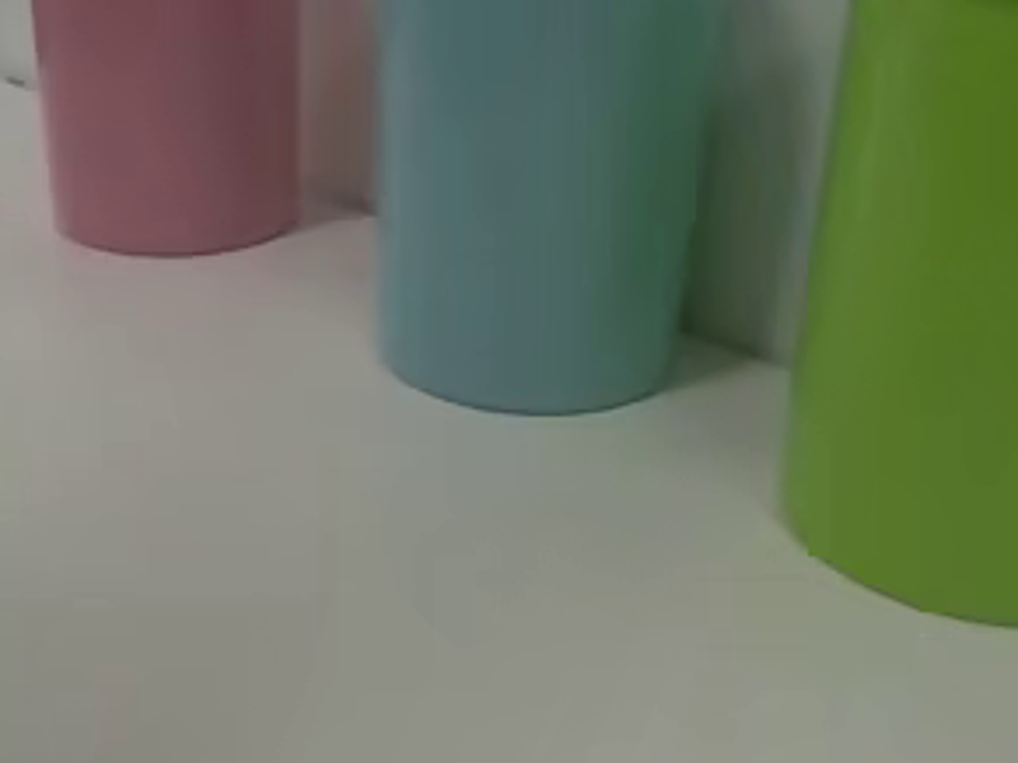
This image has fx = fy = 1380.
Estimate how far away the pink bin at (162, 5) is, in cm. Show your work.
Real size ≈ 14.5 cm
Opposite edges: (36, 40), (295, 40)
Apparent size = 295 − 36 = 259 px
Distance = focal length × real size / apparent size = 1380 × 14.5 / 259 = 77.3 cm
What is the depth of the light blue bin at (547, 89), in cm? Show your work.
Real size ≈ 14.2 cm
Opposite edges: (378, 137), (696, 143)
Apparent size = √((696 − 378)² + (143 − 137)²) = 318 px
Distance = focal length × real size / apparent size = 1380 × 14.2 / 318 = 61.6 cm
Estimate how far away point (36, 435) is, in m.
0.600
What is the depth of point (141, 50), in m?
0.744
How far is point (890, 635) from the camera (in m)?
0.488
